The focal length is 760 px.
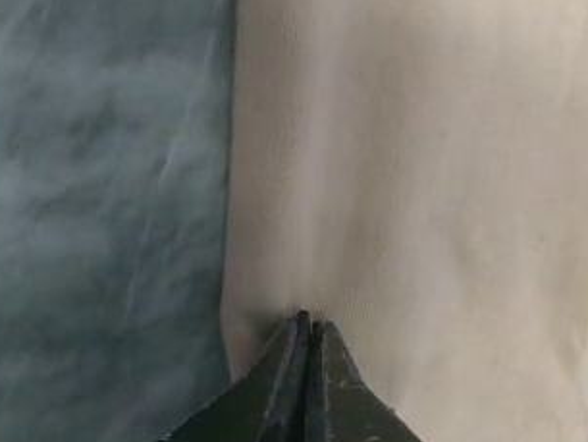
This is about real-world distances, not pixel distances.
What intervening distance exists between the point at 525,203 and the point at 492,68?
0.116ft

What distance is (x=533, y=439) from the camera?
0.204m

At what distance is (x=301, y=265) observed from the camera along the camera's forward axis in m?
0.147

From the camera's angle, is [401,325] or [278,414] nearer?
[278,414]

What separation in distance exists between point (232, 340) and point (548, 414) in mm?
105

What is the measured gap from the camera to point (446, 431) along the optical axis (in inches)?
7.31

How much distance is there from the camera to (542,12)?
156mm

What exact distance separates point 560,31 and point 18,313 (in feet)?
0.398

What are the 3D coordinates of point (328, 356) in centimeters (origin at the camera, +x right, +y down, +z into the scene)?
(0.6, 2.2, 12.1)

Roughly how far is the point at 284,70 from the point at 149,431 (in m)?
0.073

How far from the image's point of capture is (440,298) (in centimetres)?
16.9

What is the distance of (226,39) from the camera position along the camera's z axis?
0.409ft

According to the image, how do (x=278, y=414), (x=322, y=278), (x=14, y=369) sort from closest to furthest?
(x=278, y=414) → (x=14, y=369) → (x=322, y=278)

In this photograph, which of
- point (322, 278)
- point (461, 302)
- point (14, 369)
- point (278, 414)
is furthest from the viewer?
point (461, 302)

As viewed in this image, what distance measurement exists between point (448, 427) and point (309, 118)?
0.092 m

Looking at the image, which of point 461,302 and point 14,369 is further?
point 461,302

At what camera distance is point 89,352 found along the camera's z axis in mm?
133

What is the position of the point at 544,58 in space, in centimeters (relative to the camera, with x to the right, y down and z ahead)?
(5.4, -3.5, 16.1)

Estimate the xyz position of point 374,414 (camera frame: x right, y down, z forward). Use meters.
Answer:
(0.010, 0.025, 0.096)

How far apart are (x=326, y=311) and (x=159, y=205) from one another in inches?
1.71

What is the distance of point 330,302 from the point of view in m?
0.153

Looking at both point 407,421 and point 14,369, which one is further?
point 407,421

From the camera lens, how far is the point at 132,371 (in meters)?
0.139
